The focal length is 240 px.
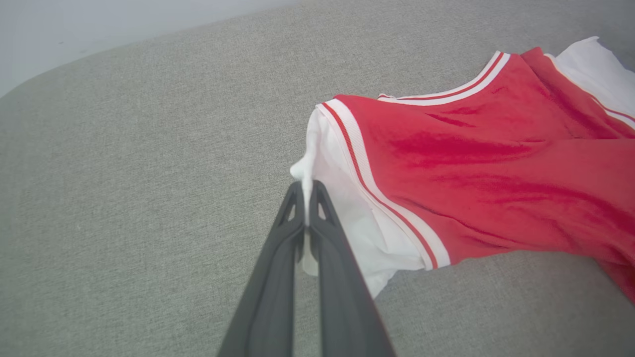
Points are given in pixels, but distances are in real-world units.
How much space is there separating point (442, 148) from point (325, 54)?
0.17m

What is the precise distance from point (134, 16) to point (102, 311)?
0.52 m

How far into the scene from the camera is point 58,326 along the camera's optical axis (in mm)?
167

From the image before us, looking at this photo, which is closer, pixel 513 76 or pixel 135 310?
pixel 135 310

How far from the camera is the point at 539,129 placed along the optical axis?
0.21 metres

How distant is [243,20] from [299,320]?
13.84 inches

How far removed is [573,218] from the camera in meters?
0.17

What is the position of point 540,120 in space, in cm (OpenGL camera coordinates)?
(21.0, 4.7, -21.6)

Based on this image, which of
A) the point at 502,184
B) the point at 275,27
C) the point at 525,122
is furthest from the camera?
the point at 275,27

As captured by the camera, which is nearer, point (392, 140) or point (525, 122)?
point (392, 140)

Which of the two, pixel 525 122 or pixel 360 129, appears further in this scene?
pixel 525 122

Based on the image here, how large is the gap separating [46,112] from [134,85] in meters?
0.11

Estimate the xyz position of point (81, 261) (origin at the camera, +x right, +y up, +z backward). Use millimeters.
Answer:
(-189, -73, -185)

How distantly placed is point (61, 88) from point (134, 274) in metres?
0.28

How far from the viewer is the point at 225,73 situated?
0.27 m

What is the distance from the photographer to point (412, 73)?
9.96 inches

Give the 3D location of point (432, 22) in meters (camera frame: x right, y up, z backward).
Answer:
(0.146, 0.186, -0.294)

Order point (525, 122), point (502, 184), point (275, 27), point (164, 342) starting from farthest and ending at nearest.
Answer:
1. point (275, 27)
2. point (525, 122)
3. point (502, 184)
4. point (164, 342)

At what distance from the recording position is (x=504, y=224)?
0.18 m

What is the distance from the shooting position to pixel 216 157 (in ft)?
0.71

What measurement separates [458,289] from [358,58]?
0.24 metres

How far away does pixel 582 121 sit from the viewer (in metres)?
0.21

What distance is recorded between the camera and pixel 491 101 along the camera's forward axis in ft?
0.74
